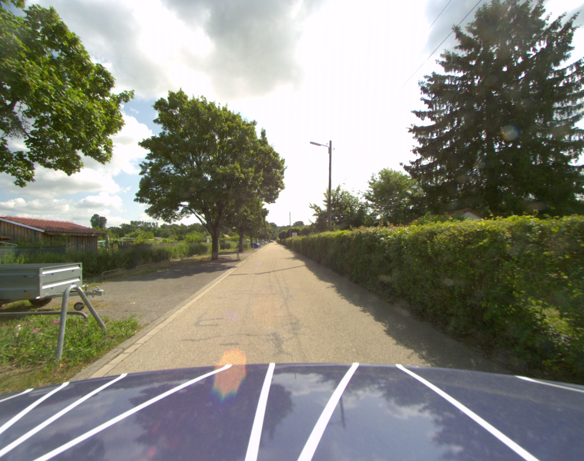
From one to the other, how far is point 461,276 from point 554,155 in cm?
1848

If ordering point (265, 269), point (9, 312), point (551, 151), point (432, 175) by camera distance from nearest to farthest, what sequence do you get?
1. point (9, 312)
2. point (265, 269)
3. point (551, 151)
4. point (432, 175)

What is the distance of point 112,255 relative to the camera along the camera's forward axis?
1318cm

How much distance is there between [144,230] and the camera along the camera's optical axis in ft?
173

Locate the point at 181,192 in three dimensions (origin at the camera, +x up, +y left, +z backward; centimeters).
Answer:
(197, 574, -1235)

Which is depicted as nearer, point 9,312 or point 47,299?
point 47,299

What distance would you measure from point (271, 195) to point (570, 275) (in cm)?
1869

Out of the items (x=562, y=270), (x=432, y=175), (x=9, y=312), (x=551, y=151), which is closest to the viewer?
(x=562, y=270)

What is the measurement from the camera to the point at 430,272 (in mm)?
4406

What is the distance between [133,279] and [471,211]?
17.6 meters

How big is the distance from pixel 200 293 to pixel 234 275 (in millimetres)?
3706

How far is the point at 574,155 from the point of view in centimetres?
1438

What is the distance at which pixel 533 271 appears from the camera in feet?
8.75

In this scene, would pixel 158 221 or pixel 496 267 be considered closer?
pixel 496 267

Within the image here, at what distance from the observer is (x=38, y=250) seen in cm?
939

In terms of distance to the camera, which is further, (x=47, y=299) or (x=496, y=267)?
(x=47, y=299)

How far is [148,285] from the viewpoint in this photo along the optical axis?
9.07 m

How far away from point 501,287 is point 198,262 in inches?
674

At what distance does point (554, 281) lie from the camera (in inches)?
99.4

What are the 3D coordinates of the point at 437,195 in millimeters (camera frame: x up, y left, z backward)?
(2341, -9697, -17603)

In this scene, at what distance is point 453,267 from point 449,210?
577 inches

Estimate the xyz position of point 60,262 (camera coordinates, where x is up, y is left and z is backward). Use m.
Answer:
(-1.32, 9.69, -9.50)

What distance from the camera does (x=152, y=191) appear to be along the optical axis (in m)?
15.2
